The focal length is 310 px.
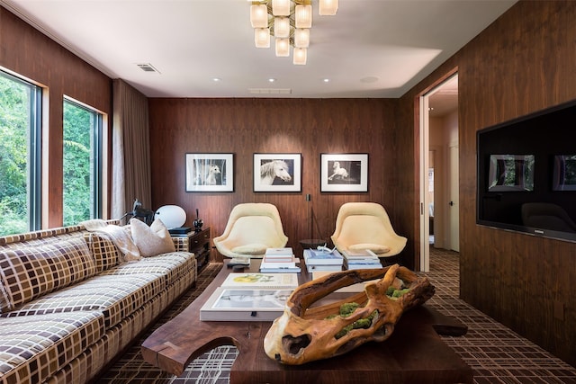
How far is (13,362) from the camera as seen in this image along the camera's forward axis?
1.24 metres

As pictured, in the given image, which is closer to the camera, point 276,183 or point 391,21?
point 391,21

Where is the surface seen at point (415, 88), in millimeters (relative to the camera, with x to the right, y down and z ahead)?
(1739, -1413, 4227)

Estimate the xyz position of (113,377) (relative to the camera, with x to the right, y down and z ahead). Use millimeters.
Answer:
(-1055, 1124, 1876)

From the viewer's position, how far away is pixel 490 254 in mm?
2693

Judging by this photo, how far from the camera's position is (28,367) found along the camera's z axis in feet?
4.15

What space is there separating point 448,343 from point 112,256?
280 cm

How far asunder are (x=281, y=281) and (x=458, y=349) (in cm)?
143

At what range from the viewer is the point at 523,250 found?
2.32m

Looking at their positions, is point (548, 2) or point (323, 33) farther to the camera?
point (323, 33)

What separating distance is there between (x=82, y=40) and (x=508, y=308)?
4443 mm

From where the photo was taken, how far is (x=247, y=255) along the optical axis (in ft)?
12.0

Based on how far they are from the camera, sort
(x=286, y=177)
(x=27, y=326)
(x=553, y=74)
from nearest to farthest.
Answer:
(x=27, y=326), (x=553, y=74), (x=286, y=177)

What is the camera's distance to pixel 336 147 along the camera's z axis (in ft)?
15.7

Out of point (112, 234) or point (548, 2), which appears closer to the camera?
point (548, 2)

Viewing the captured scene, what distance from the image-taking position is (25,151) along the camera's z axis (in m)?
2.76

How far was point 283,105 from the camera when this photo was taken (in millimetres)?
4777

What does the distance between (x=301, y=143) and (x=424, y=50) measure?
2.10 meters

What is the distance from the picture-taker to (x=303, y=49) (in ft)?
9.55

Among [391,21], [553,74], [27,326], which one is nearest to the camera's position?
[27,326]

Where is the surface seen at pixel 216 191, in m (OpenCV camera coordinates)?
(-1.10, -0.01, 4.76)

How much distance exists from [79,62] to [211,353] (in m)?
3.28

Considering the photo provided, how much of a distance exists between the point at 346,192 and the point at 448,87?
2027 mm
